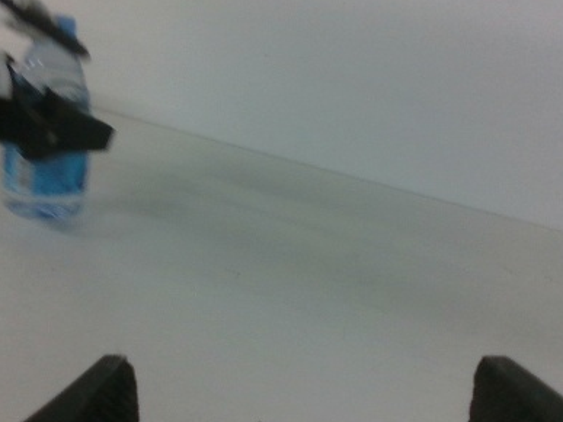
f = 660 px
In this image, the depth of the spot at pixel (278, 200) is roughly 25 inches.
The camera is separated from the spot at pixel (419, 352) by 18 inches.
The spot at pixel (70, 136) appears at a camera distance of 19 inches.
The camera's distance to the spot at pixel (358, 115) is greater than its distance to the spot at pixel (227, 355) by 8 inches.
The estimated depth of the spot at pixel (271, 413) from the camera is 16 inches.
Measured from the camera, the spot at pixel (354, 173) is 27 inches away.
